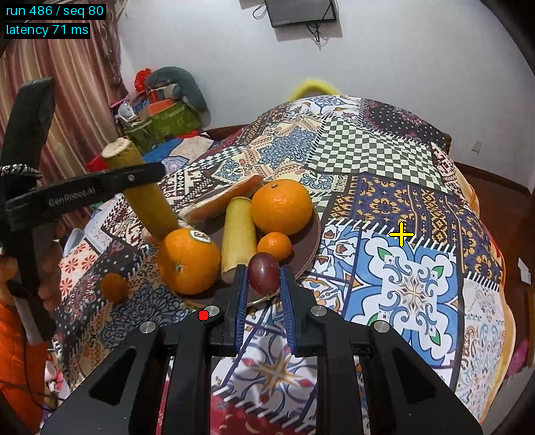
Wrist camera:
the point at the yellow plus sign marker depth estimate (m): 0.193
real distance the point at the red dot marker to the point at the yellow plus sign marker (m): 0.217
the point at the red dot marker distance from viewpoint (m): 0.074
